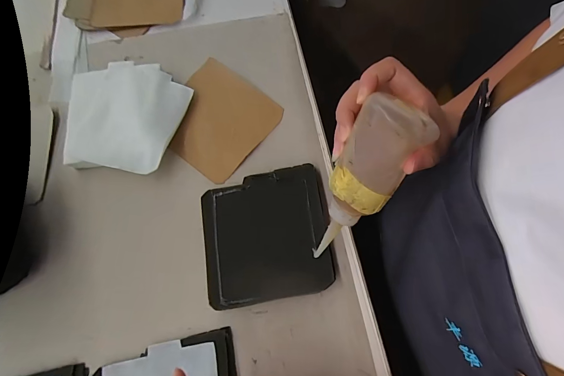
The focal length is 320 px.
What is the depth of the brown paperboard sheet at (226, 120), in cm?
40.1
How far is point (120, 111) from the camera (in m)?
0.374
